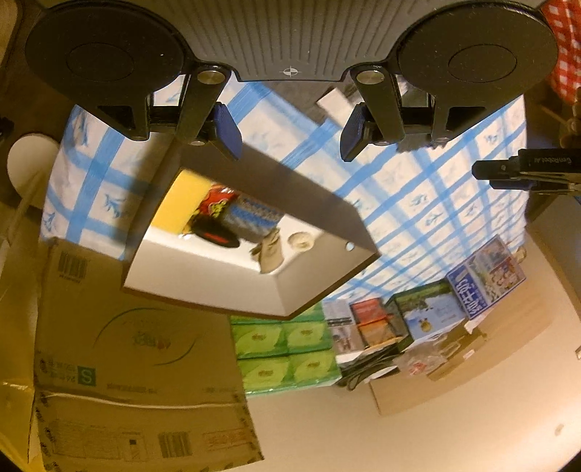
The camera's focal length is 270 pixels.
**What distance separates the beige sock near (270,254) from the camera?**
approx. 50.5 centimeters

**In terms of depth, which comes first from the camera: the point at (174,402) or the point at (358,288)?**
the point at (174,402)

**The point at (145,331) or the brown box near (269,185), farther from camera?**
the point at (145,331)

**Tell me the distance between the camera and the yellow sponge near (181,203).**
approx. 35.5 centimeters

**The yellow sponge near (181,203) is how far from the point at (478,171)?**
approx. 36.6 centimeters

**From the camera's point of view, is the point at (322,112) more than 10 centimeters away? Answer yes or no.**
yes

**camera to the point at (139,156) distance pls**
approx. 32.0 centimeters

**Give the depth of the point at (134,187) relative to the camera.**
approx. 35.2 centimeters

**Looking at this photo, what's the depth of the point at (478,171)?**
approx. 22.6 centimeters

